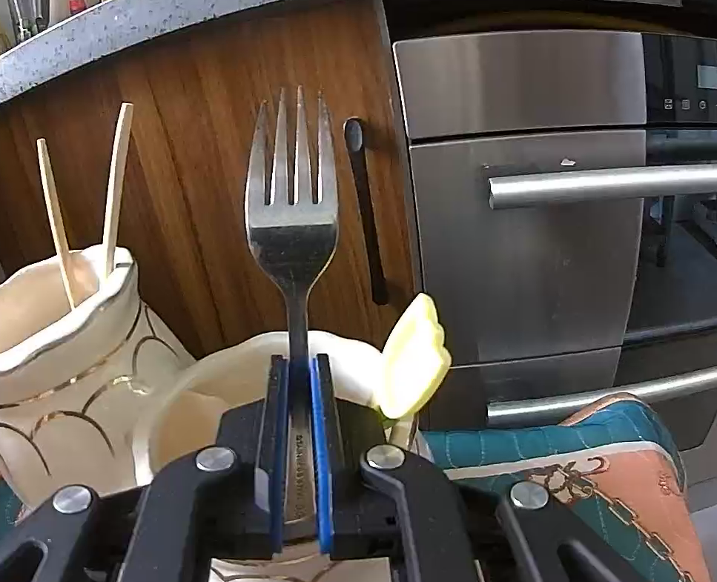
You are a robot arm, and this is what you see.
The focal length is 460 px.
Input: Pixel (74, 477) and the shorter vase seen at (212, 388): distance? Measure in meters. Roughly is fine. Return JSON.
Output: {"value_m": 0.06}
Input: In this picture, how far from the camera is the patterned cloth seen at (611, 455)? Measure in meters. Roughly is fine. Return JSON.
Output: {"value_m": 0.21}
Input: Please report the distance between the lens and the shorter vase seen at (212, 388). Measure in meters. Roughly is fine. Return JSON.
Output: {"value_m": 0.14}
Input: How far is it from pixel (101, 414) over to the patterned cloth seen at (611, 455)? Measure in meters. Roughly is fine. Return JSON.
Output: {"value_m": 0.24}
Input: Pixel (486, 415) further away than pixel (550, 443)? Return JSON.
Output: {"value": true}
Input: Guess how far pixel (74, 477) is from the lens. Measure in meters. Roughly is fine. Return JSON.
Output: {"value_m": 0.11}
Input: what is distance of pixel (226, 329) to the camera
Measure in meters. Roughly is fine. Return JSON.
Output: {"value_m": 0.42}
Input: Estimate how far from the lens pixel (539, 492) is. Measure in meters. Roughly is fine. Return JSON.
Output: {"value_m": 0.07}
